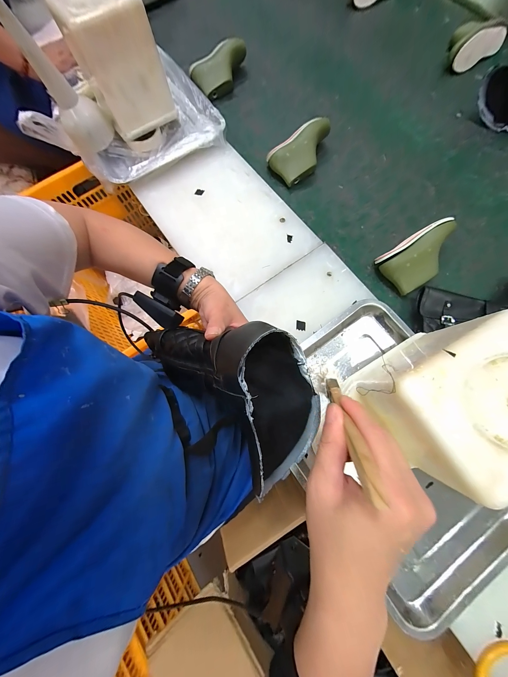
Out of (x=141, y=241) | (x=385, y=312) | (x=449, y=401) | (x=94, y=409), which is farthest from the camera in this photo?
(x=385, y=312)

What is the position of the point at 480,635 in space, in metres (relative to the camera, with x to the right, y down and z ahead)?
(0.294, 0.386, 0.293)

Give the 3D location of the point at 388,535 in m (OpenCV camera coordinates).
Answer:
(0.070, 0.103, 0.118)

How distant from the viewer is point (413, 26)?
2.176 feet

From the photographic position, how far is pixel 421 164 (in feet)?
1.699

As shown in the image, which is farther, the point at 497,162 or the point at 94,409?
the point at 497,162

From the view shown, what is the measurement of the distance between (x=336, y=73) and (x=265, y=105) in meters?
0.195

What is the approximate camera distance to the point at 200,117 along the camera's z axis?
0.505m

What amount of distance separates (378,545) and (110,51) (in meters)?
0.747

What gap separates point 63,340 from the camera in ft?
0.570

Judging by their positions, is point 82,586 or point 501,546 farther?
point 501,546

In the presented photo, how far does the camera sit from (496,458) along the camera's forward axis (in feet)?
0.633

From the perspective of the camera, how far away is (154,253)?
290mm

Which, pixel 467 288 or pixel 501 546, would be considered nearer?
pixel 501 546

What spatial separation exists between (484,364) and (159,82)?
28.87 inches

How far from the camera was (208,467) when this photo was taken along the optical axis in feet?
0.997

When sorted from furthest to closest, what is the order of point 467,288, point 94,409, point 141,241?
point 467,288 → point 141,241 → point 94,409

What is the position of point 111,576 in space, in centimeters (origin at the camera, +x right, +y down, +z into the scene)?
(-9.0, 15.0, 14.2)

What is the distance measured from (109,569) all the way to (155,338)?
213 mm

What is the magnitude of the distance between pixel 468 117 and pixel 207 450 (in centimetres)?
95.7

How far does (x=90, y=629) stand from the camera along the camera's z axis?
4.87 inches

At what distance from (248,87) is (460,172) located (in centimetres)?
58.1

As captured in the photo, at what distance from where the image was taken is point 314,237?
1.474 feet
